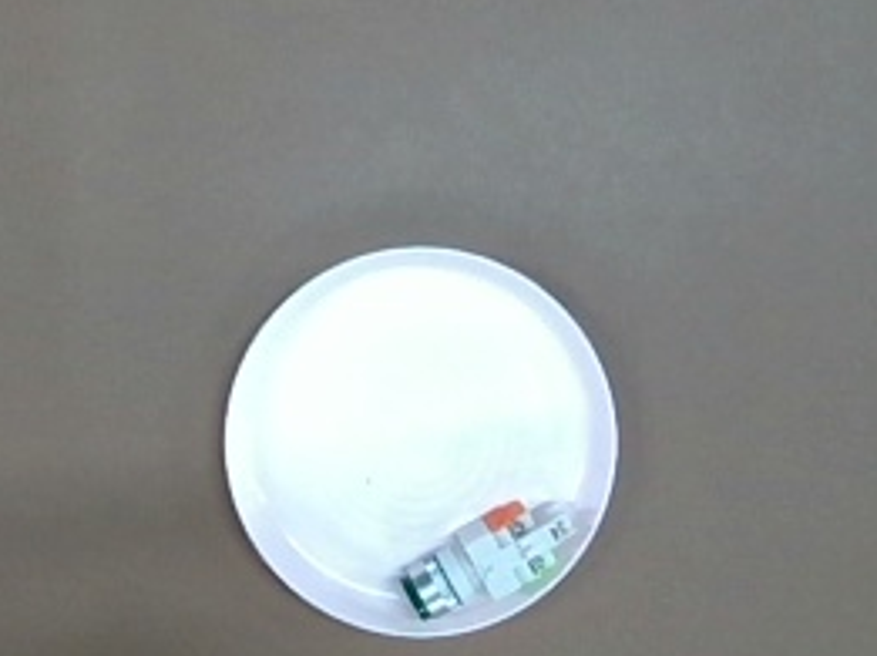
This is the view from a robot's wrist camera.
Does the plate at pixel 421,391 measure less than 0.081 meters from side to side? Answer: No
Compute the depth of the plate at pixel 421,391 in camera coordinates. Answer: 62.7 centimeters
